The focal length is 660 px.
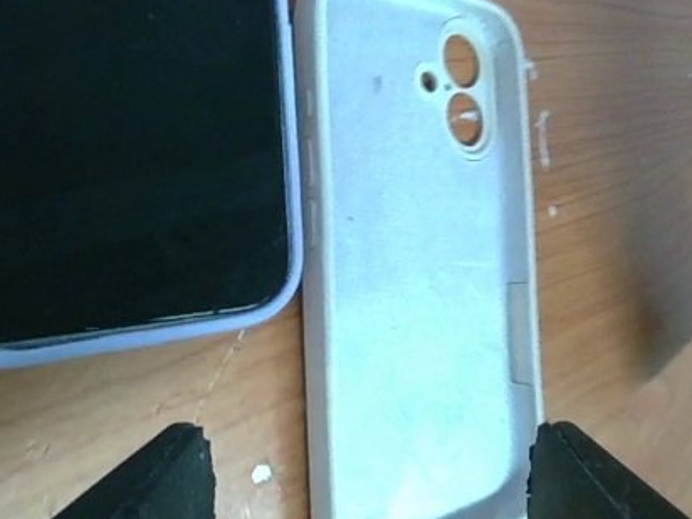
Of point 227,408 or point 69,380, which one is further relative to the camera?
point 227,408

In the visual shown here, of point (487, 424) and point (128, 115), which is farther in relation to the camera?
point (487, 424)

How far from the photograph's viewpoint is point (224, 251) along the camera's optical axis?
5.35 inches

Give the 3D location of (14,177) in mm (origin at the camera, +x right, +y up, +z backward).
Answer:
(-57, 14, -113)

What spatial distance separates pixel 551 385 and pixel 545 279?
0.035m

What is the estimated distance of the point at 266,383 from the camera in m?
0.154

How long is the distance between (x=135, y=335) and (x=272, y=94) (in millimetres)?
58

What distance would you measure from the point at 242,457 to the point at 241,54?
8.9cm

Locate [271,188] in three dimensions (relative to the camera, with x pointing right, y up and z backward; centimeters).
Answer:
(-1.6, 1.5, -14.3)

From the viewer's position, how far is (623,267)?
0.805 feet

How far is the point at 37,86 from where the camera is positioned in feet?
0.376

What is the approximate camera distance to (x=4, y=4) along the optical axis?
111 mm

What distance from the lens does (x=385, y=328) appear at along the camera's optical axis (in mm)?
172

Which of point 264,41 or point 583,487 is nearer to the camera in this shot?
point 583,487

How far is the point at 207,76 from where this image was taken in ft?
0.439

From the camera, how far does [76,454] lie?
0.129 metres

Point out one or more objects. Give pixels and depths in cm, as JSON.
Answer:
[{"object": "lavender case", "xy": [291, 155], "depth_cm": 14.6}]

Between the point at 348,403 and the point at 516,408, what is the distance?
63 mm
